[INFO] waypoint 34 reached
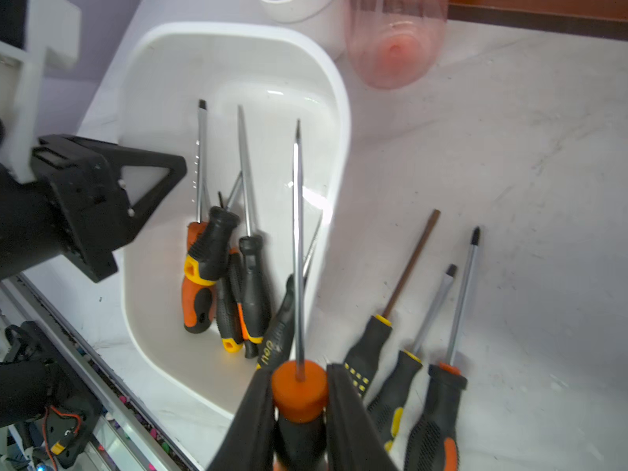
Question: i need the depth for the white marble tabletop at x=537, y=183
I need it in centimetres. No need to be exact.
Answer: 22 centimeters

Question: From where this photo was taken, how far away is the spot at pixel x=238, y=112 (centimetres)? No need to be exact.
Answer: 22 centimeters

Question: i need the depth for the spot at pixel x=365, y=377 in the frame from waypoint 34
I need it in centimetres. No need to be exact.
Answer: 20 centimeters

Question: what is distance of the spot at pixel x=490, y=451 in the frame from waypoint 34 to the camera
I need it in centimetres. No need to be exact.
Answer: 19 centimeters

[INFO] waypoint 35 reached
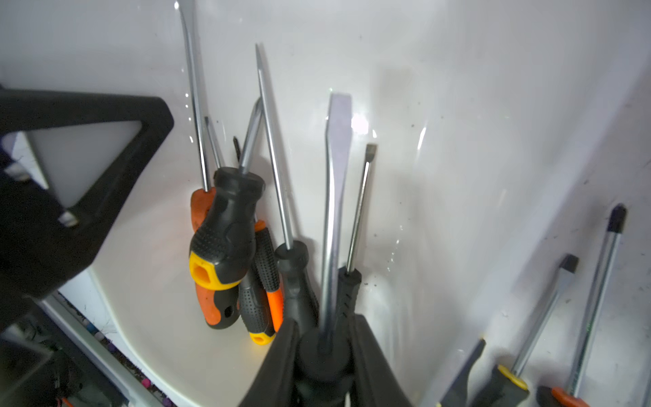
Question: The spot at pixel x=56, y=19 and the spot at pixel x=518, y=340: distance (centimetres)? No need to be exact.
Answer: 26 centimeters

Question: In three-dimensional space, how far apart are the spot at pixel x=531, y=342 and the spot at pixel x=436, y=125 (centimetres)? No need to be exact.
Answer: 13 centimeters

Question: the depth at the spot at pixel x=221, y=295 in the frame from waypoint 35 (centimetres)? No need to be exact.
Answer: 15 centimeters

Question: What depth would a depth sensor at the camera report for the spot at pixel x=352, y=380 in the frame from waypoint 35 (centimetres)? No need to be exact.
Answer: 7 centimeters

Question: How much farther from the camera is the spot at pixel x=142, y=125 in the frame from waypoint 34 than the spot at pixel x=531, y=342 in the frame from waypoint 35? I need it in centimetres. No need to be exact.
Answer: 6 centimeters

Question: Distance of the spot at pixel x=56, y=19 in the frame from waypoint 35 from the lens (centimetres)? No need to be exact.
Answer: 9 centimeters

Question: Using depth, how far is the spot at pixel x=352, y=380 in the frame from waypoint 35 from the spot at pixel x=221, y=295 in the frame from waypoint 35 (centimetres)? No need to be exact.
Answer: 11 centimeters

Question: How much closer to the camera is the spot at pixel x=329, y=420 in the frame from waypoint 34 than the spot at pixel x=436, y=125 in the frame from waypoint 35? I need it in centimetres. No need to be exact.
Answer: 4 centimeters

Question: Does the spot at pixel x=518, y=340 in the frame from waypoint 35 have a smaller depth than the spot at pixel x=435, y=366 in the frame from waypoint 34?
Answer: Yes

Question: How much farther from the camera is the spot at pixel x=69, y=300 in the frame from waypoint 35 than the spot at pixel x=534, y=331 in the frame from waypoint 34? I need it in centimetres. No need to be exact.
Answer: 6 centimeters

